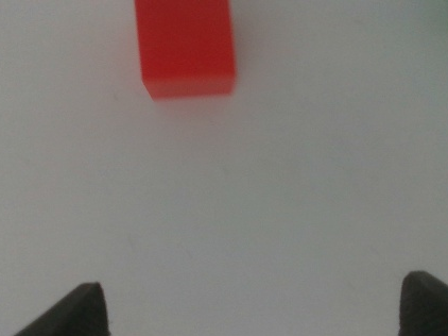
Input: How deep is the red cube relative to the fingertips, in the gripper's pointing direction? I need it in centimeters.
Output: 17.1 cm
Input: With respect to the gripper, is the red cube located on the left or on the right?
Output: left
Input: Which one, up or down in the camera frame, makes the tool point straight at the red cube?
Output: up
